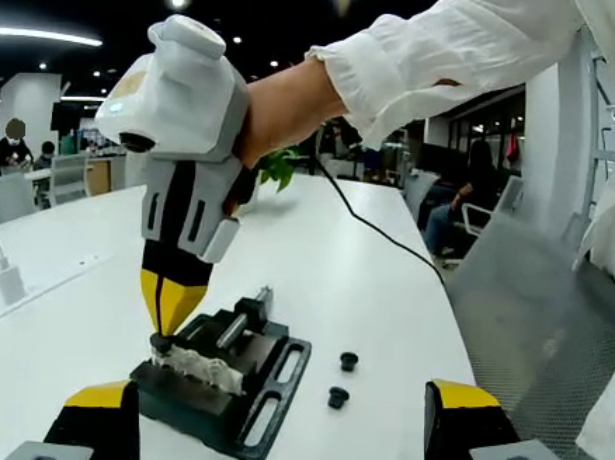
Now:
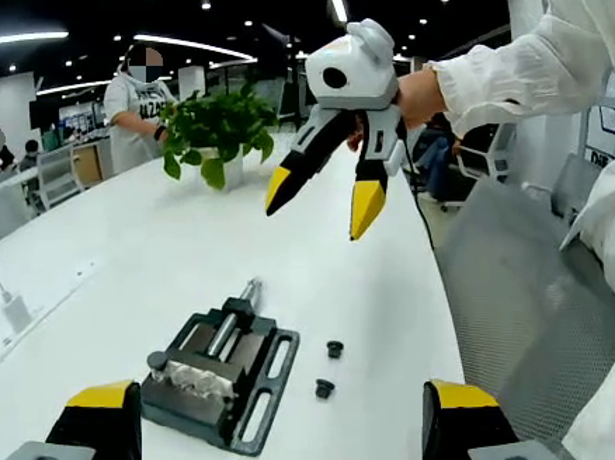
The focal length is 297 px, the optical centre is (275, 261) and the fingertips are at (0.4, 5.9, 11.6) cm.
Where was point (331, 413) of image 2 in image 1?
[342, 422]
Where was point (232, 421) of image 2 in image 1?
[236, 420]
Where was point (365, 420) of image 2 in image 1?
[375, 430]
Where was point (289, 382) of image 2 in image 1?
[299, 389]
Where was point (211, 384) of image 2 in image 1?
[218, 375]
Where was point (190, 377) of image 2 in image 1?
[195, 365]
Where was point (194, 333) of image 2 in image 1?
[200, 330]
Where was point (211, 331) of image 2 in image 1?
[220, 328]
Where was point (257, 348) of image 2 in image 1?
[269, 350]
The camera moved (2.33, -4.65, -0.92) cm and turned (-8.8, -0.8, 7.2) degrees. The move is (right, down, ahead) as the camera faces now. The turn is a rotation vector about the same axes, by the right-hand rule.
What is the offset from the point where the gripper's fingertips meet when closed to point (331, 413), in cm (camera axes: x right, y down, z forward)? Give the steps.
Match in image 1: (342, 422)
Lens distortion: large, but it has little effect on this depth
Corrected for the turn = (342, 422) rotated by (8.8, 0.8, -7.2) degrees = (358, 359)
Parallax in y = 359 - 413 = -54 px
Pixels from centre = 359 - 261 = 98 px
Depth = (focal length * move down - pixels from centre * move ahead) / parallax = (297 * (-4.65) - 98 * (-0.92)) / (-54) = (-1381.05 - (-90.16)) / (-54) = -1290.89 / (-54) = 23.9 cm
Right of the camera: about 5.0 cm
Down from the camera: about 13.8 cm
Offset = (right, down, depth) - fingertips = (5.0, 13.8, 23.9) - (0.4, 5.9, 11.6) = (4.6, 7.9, 12.3) cm
Is that point where the fingertips would close? no
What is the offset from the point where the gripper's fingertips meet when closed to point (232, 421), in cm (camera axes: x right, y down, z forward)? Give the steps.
Match in image 1: (236, 420)
Lens distortion: too large to triangulate
Estimated depth: about 21.8 cm
Right of the camera: about -3.6 cm
Down from the camera: about 13.3 cm
Offset = (right, down, depth) - fingertips = (-3.6, 13.3, 21.8) - (0.4, 5.9, 11.6) = (-4.0, 7.4, 10.2) cm
Is that point where the fingertips would close? no
